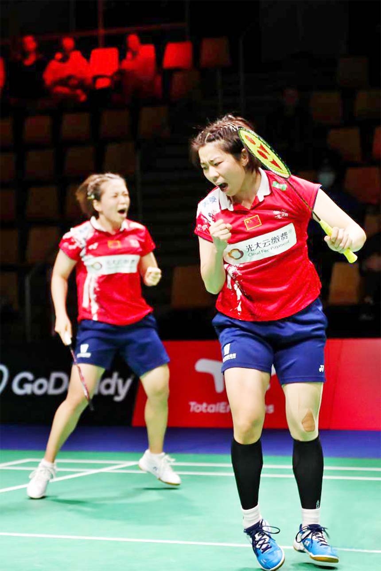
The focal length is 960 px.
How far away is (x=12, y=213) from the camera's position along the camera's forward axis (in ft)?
40.4

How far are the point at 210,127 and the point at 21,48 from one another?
10.6 metres

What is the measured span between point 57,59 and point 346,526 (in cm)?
1037

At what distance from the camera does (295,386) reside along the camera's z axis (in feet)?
12.5

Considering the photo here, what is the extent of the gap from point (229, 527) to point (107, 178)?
231cm

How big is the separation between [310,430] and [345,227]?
0.82 metres

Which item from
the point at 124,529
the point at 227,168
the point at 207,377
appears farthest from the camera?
the point at 207,377

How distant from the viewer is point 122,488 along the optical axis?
578cm

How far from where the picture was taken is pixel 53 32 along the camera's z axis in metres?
13.9

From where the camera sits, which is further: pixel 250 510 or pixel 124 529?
pixel 124 529

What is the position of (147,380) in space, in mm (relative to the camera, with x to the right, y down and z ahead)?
(-261, 570, 5773)

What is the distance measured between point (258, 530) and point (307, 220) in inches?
49.5

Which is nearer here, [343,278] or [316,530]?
[316,530]

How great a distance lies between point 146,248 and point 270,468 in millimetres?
1707

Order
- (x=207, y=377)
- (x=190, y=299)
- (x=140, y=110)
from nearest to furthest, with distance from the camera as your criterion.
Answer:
1. (x=207, y=377)
2. (x=190, y=299)
3. (x=140, y=110)

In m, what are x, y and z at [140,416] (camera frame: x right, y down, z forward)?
(-0.46, 1.19, 8.67)

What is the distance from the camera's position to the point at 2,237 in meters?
11.8

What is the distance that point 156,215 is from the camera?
38.7 feet

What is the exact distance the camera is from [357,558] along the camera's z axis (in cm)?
389

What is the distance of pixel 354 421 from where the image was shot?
790cm

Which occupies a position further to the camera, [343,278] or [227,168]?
[343,278]

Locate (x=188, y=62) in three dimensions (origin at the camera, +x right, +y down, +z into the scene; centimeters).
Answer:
(-3, -307, 1315)

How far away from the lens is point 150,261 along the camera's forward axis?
5887 millimetres
